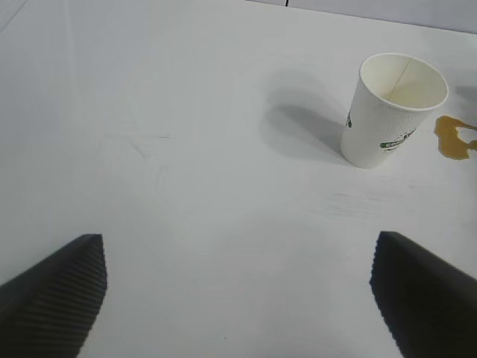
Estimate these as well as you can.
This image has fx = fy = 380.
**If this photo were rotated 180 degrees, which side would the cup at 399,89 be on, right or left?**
left

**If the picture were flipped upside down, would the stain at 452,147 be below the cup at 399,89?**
no

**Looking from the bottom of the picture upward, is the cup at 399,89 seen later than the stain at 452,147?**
yes

